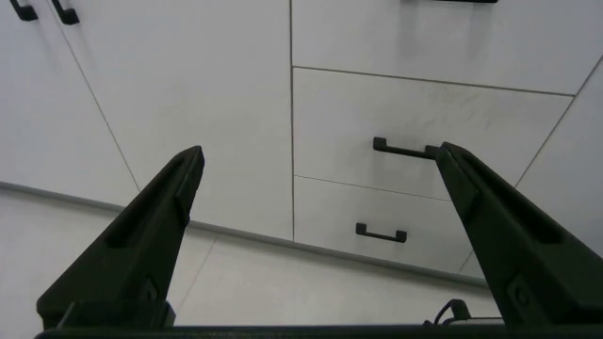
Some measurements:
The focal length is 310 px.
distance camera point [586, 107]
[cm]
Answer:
38.6 cm
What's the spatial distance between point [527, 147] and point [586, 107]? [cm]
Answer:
7.7 cm
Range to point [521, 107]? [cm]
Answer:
40.2 cm
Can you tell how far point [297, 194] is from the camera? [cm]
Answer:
60.8 cm
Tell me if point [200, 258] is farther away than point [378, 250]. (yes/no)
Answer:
yes
